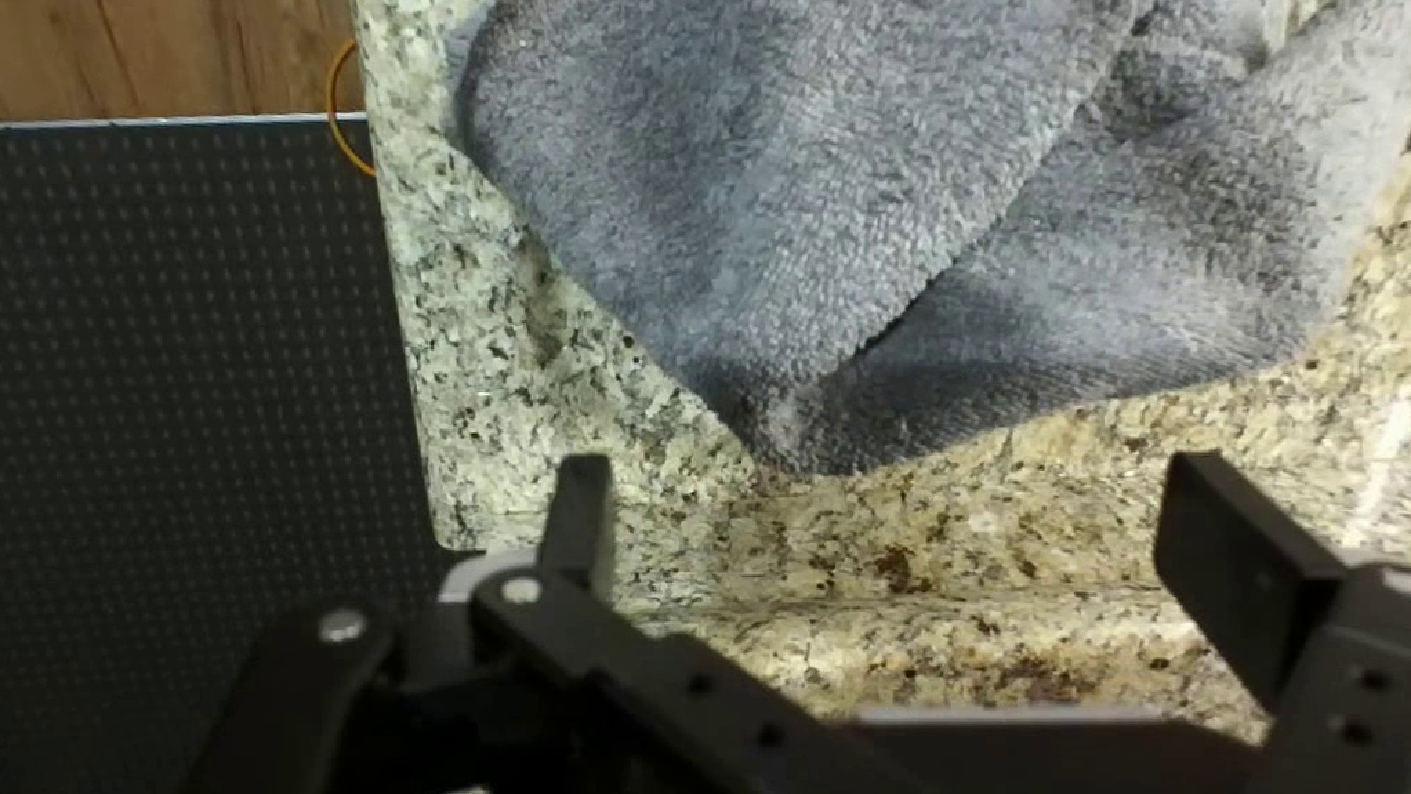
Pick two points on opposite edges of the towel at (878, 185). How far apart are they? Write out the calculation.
Physical size ≈ 24.0 cm
Edge pixels: (497, 185), (1382, 185)
Apparent size = 1382 − 497 = 885 px
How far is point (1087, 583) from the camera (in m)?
0.402
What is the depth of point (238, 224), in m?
1.239
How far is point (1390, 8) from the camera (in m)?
0.276
